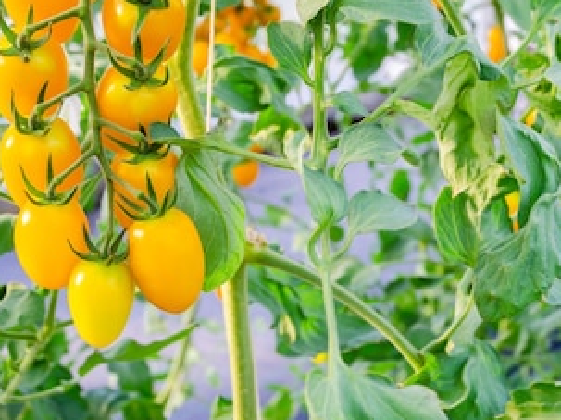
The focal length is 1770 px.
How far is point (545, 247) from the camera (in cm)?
64.9
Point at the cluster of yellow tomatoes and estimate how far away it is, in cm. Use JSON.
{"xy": [130, 47], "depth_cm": 61.7}
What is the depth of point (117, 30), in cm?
61.5
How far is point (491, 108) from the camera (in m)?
0.63
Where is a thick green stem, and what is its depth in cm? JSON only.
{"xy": [343, 298], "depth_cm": 70.6}
